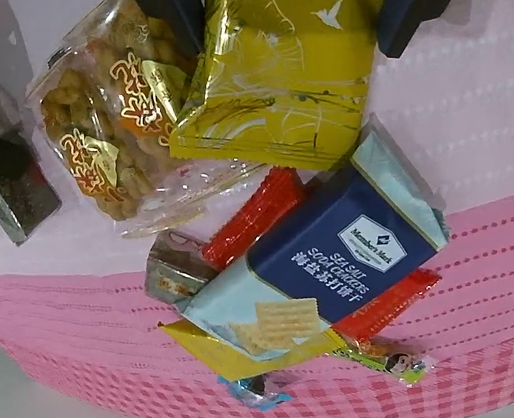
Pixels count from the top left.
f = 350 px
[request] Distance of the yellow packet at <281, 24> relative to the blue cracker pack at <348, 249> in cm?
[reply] 8.5 centimetres
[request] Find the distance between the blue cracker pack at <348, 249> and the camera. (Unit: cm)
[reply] 13.0 centimetres
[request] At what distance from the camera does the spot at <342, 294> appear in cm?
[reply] 14.2 centimetres
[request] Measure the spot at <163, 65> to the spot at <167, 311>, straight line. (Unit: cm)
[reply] 16.9 centimetres
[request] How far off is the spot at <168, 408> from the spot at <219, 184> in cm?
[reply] 32.7 centimetres
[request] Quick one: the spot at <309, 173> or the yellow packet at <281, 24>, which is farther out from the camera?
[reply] the spot at <309, 173>
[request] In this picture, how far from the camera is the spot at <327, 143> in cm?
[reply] 12.4 centimetres
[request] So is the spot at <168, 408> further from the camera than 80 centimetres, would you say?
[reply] no
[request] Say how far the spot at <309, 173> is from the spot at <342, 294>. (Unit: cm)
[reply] 5.4 centimetres
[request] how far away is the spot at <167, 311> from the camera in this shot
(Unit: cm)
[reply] 22.7 centimetres
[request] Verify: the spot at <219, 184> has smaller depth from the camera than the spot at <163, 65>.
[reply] no
